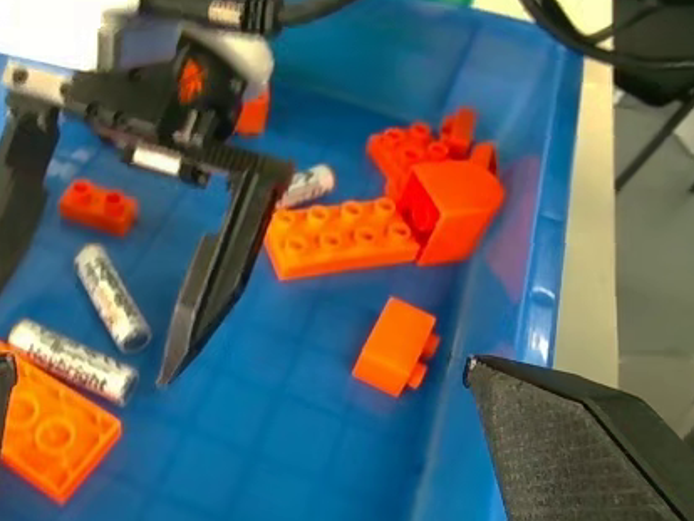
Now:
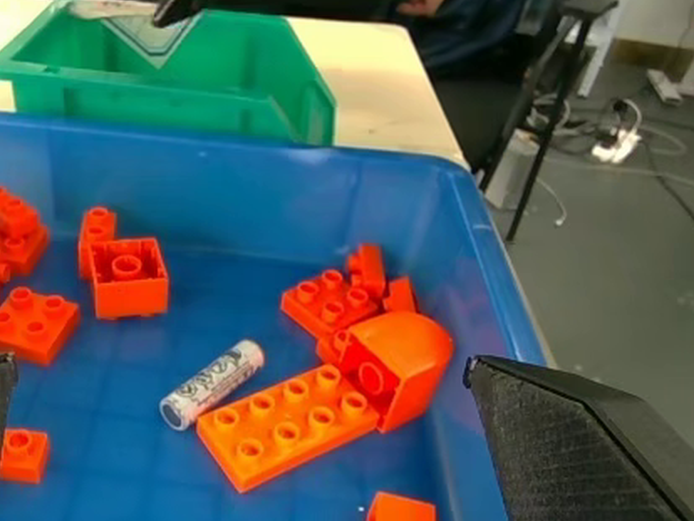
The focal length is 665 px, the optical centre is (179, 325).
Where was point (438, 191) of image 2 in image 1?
[544, 66]
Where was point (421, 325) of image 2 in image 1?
[481, 178]
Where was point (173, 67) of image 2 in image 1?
out of view
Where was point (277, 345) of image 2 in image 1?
[353, 179]
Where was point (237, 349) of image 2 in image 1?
[312, 170]
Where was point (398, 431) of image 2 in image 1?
[434, 267]
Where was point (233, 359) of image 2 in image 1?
[305, 177]
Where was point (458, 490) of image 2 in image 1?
[465, 317]
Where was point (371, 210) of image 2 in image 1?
[477, 75]
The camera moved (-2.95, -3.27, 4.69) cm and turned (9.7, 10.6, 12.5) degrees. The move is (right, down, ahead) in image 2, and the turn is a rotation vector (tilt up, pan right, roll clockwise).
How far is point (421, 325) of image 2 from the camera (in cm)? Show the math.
Same point in image 1: (481, 178)
Lens distortion: small
Corrected for the turn = (481, 178) rotated by (-9.7, -10.6, -12.5) degrees = (314, 254)
Disparity in x = 314 − 421 = -107 px
Pixels from centre = 314 − 179 = 135 px
Depth = (focal length × move right − pixels from centre × move ahead) ÷ disparity = (665 × (-2.95) − 135 × 4.69) ÷ (-107) = (-1961.75 − 633.15) ÷ (-107) = -2594.9 ÷ (-107) = 24.3 cm
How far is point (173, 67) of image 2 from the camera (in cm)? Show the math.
Same point in image 1: out of view, so can't triangulate
Depth by eye ≈ 40.5 cm
